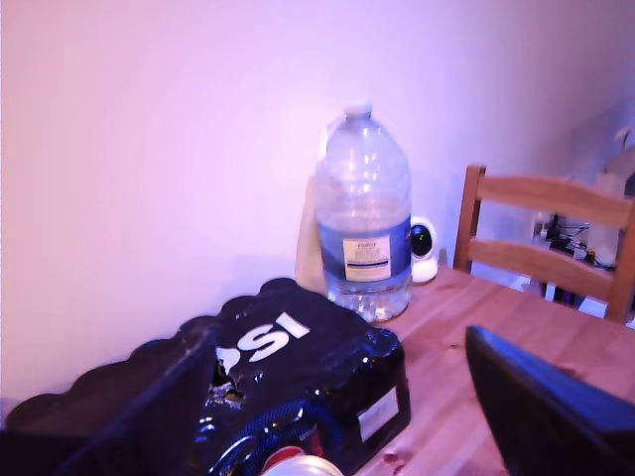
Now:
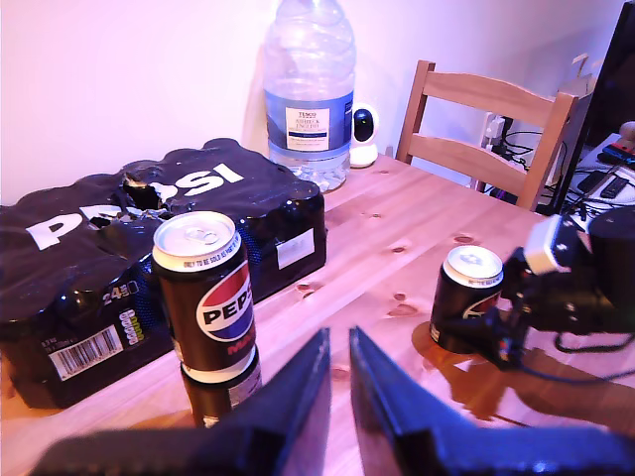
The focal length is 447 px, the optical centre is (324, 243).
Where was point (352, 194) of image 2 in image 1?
[420, 319]
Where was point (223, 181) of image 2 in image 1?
[289, 338]
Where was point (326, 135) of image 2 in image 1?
[388, 263]
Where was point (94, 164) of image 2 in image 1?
[150, 327]
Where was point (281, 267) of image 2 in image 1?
[364, 439]
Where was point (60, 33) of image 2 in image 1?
[114, 204]
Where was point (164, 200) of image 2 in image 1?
[227, 371]
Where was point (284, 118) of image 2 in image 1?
[341, 250]
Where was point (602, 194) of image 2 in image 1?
out of view
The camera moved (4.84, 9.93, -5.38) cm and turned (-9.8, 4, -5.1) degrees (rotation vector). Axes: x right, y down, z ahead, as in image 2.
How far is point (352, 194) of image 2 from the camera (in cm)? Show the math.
Same point in image 1: (420, 319)
Lens distortion: small
Without the rotation = (420, 319) rotated by (9.8, -4, 5.1) degrees = (383, 248)
Shift in y = 248 - 194 = 54 px
Pixels from centre = 248 - 243 = 5 px
Depth = (focal length * move down - pixels from centre * move ahead) / shift = (447 * 9.93 - 5 * (-5.38)) / 54 = (4438.71 - (-26.9)) / 54 = 4465.61 / 54 = 82.7 cm
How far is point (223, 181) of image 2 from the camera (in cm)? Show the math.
Same point in image 1: (289, 338)
Lens distortion: small
Without the rotation = (289, 338) rotated by (9.8, -4, 5.1) degrees = (254, 256)
Shift in y = 256 - 181 = 75 px
Pixels from centre = 256 - 243 = 13 px
Depth = (focal length * move down - pixels from centre * move ahead) / shift = (447 * 9.93 - 13 * (-5.38)) / 75 = (4438.71 - (-69.94)) / 75 = 4508.65 / 75 = 60.1 cm
